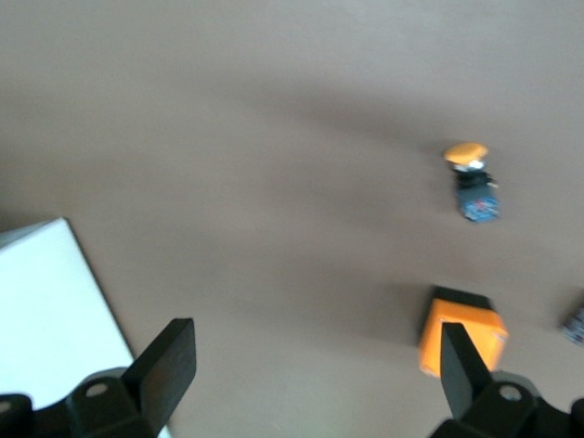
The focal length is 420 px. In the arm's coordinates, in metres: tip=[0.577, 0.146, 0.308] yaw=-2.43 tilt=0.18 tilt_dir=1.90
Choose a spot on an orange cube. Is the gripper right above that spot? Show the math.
Orange cube: at (483, 335)
Spot straight below the gripper: (355, 155)
Error right in the picture ≈ 0.140 m
Error up in the picture ≈ -0.184 m
Picture right, in the arm's axes = (cos(yaw), sin(yaw)) = (cos(-2.43), sin(-2.43)) = (-0.757, -0.653)
Picture up, in the arm's axes = (-sin(yaw), cos(yaw)) = (0.653, -0.757)
Move = error right × picture right + error up × picture up = 0.140 × (-0.757, -0.653) + (-0.184) × (0.653, -0.757) = (-0.226, 0.048) m
New position = tip + move = (0.577, 0.146) + (-0.226, 0.048) = (0.351, 0.194) m
Distance to move = √((-0.226)² + 0.048²) = 0.231 m
Lined up (within 0.02 m)? 0.231 ≥ 0.02, so no
